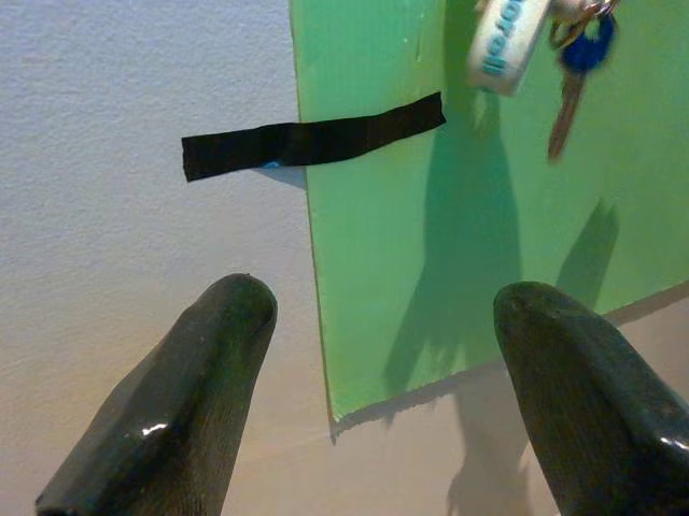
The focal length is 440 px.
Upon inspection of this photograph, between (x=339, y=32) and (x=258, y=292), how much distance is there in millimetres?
133

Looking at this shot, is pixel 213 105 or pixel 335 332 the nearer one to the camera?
pixel 213 105

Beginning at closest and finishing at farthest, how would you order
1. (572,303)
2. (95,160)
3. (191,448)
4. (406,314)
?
(191,448) < (572,303) < (95,160) < (406,314)

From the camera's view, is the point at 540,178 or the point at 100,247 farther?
the point at 540,178

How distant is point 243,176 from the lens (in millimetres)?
191

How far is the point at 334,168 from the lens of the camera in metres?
0.204

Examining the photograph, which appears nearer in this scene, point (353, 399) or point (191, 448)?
point (191, 448)

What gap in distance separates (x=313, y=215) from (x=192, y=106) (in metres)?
0.072

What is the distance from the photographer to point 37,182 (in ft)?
0.536

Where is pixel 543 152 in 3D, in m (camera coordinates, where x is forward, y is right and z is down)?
(0.249, 0.111, -0.060)

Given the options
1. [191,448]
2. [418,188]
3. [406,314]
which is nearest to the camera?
[191,448]

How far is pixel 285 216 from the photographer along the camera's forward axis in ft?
0.687

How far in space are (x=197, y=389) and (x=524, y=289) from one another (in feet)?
0.216

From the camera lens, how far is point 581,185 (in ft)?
0.914

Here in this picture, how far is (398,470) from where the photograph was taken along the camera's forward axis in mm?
367

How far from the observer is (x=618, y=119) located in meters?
0.263

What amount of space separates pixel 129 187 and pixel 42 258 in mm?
46

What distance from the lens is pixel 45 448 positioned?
215mm

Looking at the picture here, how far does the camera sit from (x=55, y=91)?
6.00 inches

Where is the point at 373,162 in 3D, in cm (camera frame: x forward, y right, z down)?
(21.0, 1.2, -4.5)

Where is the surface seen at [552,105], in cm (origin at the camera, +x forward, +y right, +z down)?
(23.5, 11.0, -8.2)

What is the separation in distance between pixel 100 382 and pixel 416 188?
0.184 metres

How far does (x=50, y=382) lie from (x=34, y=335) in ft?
0.088
